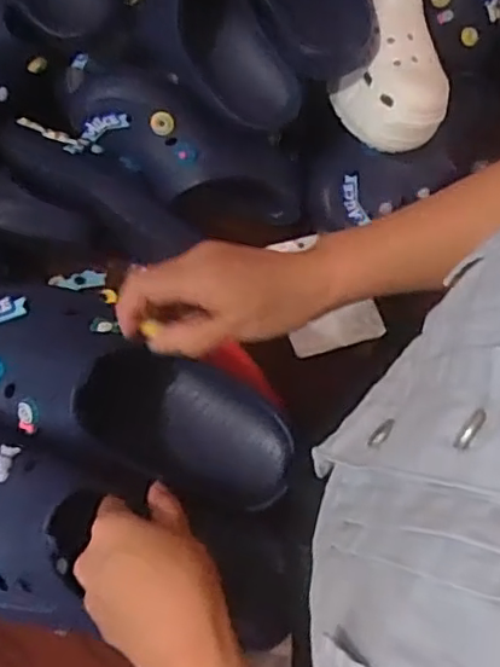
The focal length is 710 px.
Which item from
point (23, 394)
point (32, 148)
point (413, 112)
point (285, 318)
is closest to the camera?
point (285, 318)

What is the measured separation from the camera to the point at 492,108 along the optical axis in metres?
0.91

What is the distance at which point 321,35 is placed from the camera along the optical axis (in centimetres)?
68.1

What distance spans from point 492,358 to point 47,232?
2.165ft

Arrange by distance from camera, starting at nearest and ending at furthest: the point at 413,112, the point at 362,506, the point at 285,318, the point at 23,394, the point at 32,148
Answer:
1. the point at 362,506
2. the point at 285,318
3. the point at 23,394
4. the point at 413,112
5. the point at 32,148

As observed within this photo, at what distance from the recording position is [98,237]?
821mm

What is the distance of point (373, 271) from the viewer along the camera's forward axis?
0.44 meters

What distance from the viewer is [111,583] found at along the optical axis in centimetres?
41.1

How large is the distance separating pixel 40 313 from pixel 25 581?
0.19 metres

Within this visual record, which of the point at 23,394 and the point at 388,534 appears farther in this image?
the point at 23,394

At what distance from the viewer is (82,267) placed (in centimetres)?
85.1

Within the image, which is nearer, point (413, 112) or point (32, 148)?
point (413, 112)

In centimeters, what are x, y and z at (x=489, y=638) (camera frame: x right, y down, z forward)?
(6.3, 8.0, 19.5)

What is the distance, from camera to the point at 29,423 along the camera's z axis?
497 millimetres

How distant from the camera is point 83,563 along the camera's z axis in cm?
42.4

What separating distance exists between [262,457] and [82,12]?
0.48 meters

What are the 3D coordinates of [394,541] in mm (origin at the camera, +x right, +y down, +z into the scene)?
(49, 70, 248)

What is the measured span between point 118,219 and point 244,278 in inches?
15.79

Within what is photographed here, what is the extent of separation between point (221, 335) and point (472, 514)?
0.837 feet

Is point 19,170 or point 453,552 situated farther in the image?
point 19,170

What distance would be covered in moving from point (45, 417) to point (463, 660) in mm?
365

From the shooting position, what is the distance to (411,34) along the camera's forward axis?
70.7 cm

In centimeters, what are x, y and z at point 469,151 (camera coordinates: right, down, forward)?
(30.4, -25.2, 95.5)
